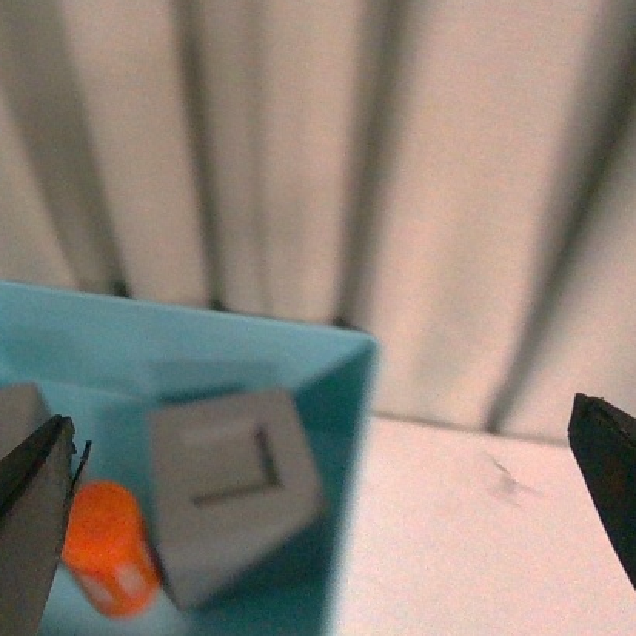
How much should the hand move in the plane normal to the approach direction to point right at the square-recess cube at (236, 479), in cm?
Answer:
Go 1.5 cm to the left and 18.9 cm down.
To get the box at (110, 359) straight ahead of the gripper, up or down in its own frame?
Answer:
In gripper coordinates, pointing straight at the box at (110, 359) requires the gripper to move down.
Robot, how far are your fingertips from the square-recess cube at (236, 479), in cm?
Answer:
Roughly 24.8 cm.
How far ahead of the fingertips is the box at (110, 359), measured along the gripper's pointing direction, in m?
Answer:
I'd say 0.290 m.
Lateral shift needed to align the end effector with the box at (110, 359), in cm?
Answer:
About 11.2 cm to the left, I think.
